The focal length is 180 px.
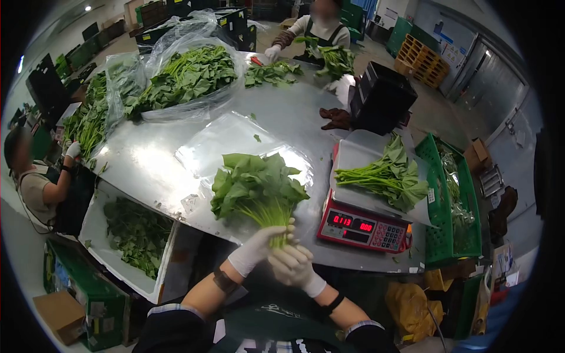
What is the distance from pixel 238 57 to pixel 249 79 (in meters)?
0.26

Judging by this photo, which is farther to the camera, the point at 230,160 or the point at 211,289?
the point at 230,160

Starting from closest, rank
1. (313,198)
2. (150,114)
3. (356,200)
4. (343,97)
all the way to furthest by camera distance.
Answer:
(356,200)
(313,198)
(150,114)
(343,97)

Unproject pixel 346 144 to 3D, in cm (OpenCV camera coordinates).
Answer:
(23.5, -9.5, 53.9)

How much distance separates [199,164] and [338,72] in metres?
0.79

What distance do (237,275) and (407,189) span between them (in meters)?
0.48

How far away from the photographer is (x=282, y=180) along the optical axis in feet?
1.47

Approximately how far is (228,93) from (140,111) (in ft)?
1.48

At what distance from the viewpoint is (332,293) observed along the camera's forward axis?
0.39 m

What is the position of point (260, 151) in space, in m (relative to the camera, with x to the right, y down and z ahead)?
(-0.044, -0.081, 0.624)

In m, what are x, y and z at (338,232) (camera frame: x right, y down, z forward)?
(0.181, 0.162, 0.462)

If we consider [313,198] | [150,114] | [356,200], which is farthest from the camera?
[150,114]

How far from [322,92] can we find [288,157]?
497 mm

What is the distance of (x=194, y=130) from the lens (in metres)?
0.66

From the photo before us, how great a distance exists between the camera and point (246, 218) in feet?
1.68

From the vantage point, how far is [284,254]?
351mm

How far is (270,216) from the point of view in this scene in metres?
0.43

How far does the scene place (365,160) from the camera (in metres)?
0.55

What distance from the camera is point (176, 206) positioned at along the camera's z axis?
1.659ft

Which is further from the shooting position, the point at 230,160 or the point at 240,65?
the point at 240,65

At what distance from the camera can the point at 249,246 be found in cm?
39.6

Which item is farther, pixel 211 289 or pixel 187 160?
pixel 187 160

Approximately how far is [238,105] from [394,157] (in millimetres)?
639
